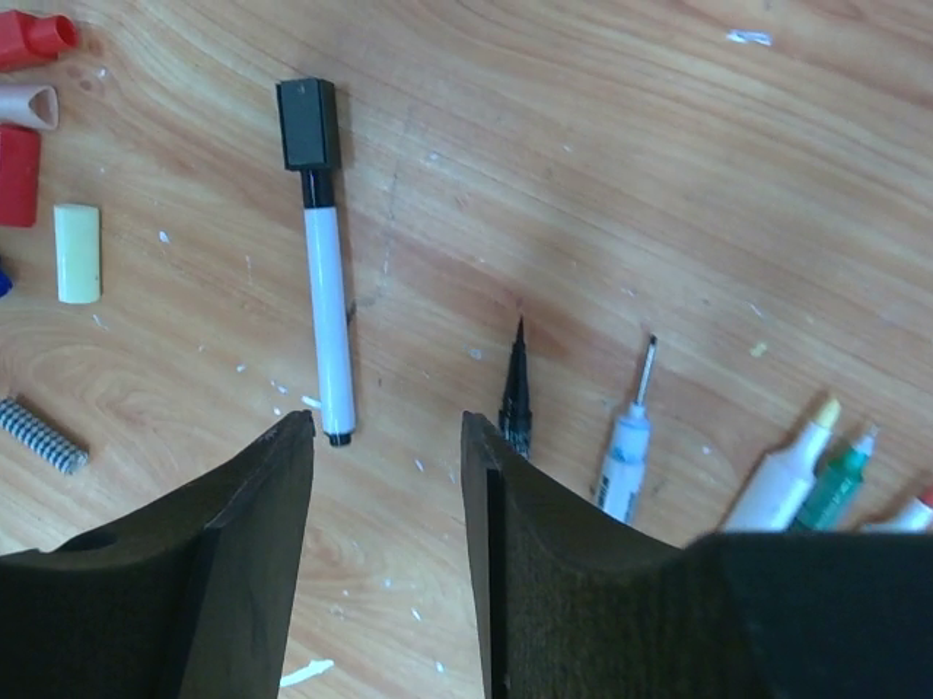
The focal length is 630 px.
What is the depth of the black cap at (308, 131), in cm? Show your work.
True size: about 2.3 cm
Endpoints: (304, 79), (312, 169)
Apparent size = sqrt((312 - 304)^2 + (169 - 79)^2) = 90 px
Depth = focal length * true size / apparent size = 630 * 2.3 / 90 = 16.1 cm
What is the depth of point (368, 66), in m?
0.169
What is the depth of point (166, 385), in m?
0.209
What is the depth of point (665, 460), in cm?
17.7
